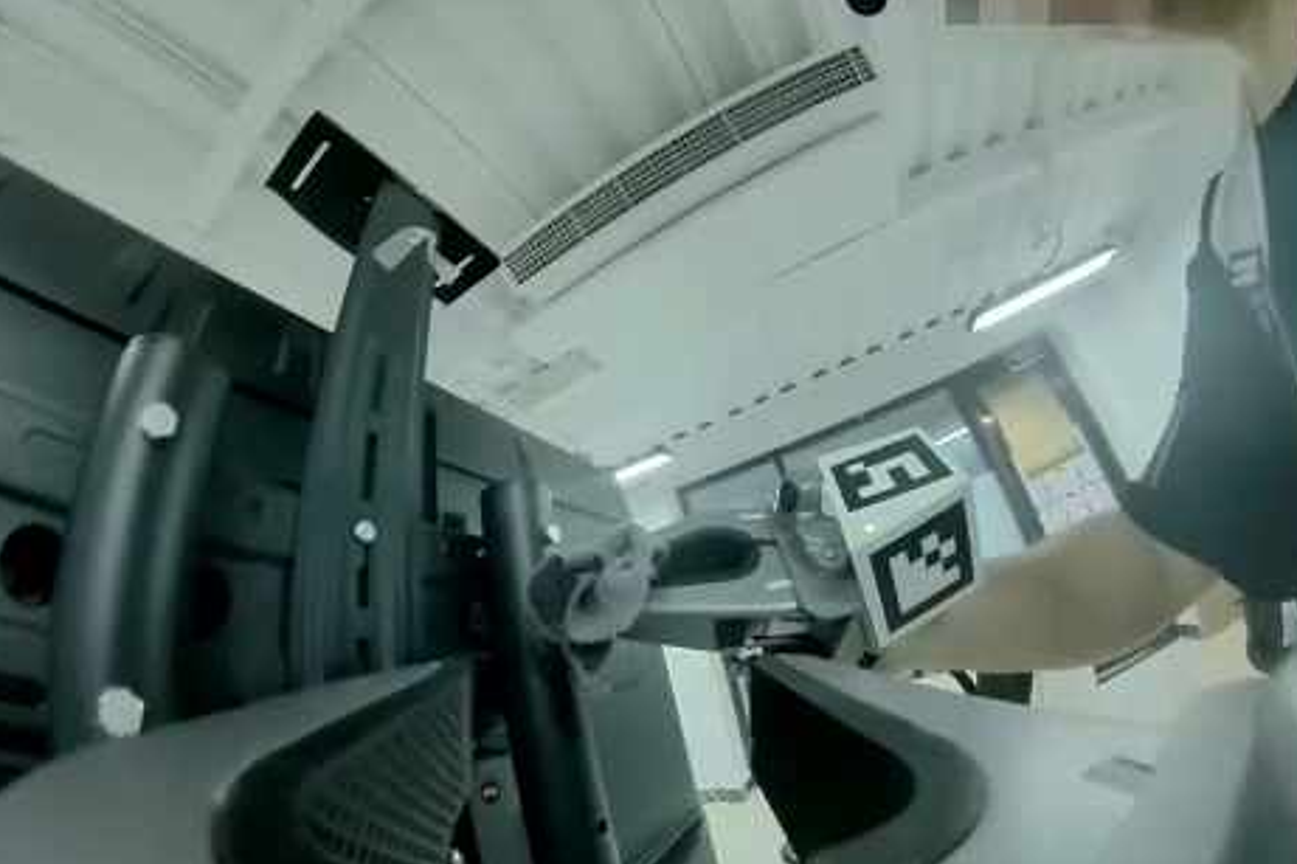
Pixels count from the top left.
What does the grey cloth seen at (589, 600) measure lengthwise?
71 millimetres.
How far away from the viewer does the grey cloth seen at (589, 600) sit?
197 millimetres.
